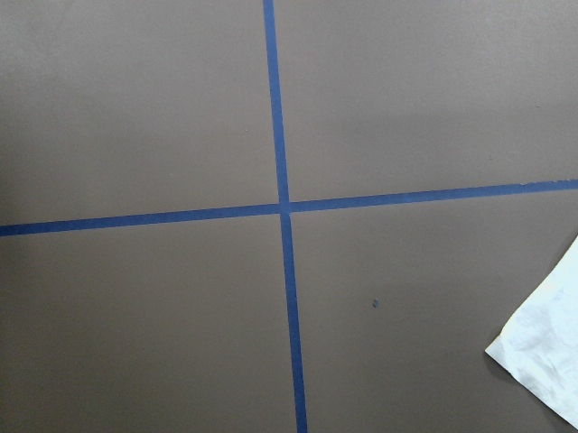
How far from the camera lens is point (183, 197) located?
39.5cm

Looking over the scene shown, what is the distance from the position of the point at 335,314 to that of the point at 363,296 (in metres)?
0.03

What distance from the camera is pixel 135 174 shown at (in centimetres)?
39.4

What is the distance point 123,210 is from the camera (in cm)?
39.3

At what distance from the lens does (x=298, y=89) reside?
1.322 feet

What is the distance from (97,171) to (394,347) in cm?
32.4

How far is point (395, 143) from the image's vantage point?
40.4cm

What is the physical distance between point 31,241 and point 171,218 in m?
0.13

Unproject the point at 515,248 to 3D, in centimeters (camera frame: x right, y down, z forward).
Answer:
(21.7, 2.9, 40.4)

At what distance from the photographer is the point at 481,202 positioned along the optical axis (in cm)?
40.5

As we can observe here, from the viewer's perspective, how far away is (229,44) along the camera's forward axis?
40.2cm

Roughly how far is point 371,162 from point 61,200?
0.962ft

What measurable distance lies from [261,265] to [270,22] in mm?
234

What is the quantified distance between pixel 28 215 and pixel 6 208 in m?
0.02

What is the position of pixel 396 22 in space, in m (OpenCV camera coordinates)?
(0.105, -0.192, 0.409)

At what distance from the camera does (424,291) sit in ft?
1.31

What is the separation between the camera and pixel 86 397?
1.262 feet

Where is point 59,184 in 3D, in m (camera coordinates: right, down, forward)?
(-0.215, -0.032, 0.392)
